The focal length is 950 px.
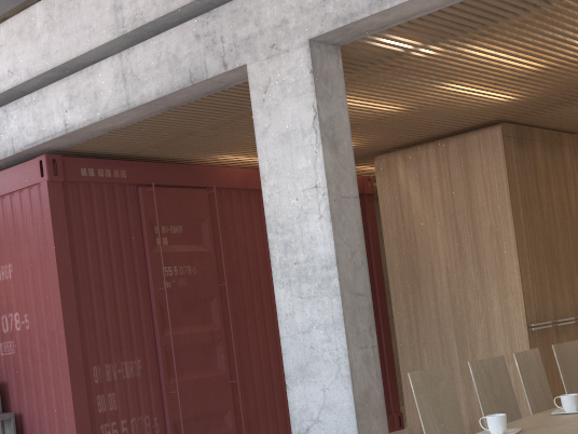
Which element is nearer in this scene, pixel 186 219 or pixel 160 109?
pixel 160 109

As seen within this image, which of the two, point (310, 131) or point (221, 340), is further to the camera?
point (221, 340)

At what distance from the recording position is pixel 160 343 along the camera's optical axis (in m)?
8.58

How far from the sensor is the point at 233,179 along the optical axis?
980 cm

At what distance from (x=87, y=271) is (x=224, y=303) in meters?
1.74

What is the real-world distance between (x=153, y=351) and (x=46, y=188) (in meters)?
1.79

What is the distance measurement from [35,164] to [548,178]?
17.5 ft

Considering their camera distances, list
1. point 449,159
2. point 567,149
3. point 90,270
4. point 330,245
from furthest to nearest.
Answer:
1. point 567,149
2. point 449,159
3. point 90,270
4. point 330,245

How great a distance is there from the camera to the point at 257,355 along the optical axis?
31.7ft

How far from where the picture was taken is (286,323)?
615cm

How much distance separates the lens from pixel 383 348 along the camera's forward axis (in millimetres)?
11414

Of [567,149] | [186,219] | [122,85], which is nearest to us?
[122,85]

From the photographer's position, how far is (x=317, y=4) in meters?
6.02

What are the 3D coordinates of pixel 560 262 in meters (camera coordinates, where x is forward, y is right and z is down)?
(10.15, 2.81, 0.49)

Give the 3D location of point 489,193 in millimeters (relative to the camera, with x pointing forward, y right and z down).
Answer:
(9590, 1955, -212)

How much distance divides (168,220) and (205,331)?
44.5 inches

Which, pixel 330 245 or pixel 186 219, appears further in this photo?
pixel 186 219

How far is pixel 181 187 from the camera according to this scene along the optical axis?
9.23 metres

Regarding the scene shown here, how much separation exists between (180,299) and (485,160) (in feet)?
10.9

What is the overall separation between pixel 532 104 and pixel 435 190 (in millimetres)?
1373

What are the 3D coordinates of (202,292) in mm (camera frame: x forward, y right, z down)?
(9127, -843, 728)

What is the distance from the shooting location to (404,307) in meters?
10.2

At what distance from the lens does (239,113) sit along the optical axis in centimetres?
781
